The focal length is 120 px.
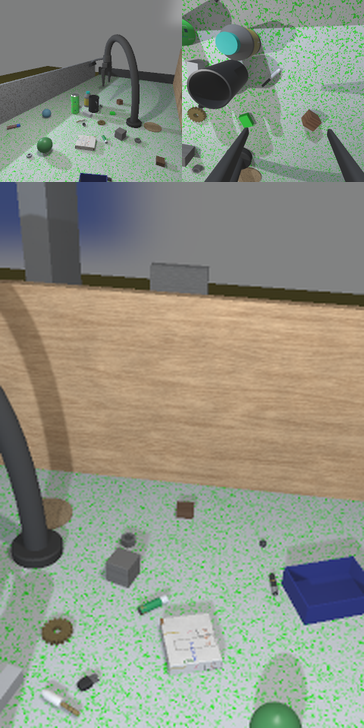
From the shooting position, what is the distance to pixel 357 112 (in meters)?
0.322

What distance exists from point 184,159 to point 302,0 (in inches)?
20.57

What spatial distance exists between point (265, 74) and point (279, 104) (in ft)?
0.302

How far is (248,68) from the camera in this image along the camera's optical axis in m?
0.299

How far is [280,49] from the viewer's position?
27.6 centimetres

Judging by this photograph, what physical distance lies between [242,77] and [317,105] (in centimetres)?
21.1

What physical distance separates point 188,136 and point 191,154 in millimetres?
60

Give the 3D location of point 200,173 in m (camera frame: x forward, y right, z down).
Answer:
(0.469, -0.269, 0.308)

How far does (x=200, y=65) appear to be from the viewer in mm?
291

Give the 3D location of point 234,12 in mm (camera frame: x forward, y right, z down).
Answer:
(256, -80, -163)

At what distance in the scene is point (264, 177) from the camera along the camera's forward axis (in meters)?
0.458

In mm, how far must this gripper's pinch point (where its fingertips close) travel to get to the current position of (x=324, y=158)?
345

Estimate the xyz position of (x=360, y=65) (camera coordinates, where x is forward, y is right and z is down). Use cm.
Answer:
(27.2, 21.6, -6.3)

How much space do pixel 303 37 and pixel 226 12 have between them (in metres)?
0.170

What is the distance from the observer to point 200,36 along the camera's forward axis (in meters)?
0.280

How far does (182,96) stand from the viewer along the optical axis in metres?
0.344

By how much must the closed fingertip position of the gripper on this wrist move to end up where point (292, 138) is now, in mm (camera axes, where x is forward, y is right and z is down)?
(220, 44, 100)

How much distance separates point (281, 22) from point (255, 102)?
0.680ft

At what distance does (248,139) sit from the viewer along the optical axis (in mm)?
389

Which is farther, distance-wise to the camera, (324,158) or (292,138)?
(324,158)

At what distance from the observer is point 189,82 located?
207mm
